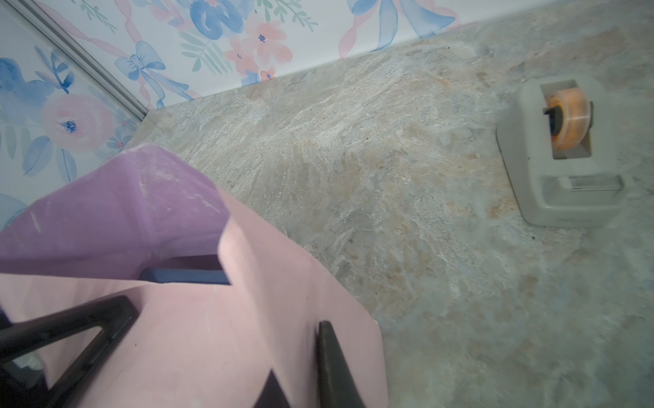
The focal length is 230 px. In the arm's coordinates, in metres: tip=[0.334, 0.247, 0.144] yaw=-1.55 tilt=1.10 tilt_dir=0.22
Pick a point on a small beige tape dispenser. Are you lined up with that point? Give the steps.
Small beige tape dispenser: pixel (555, 132)
Where the gripper would land if lowered straight down: (362, 352)
Offset right in the image ≈ 0.181 m
Offset up in the image ≈ 0.135 m
Image right, in the arm's axes = (cos(yaw), sin(yaw)) = (cos(-1.55), sin(-1.55)) = (0.021, -1.000)
Image up, in the arm's axes = (-sin(yaw), cos(yaw)) = (1.000, 0.021)
Move = offset right × image right + offset up × image up = 0.181 × (0.021, -1.000) + 0.135 × (1.000, 0.021) = (0.139, -0.178) m
Goal = tip + move = (0.334, 0.247) + (0.139, -0.178) = (0.473, 0.069) m
Length of the move = √(0.139² + (-0.178)²) = 0.226 m
Lined up (within 0.02 m)? 0.226 ≥ 0.02, so no
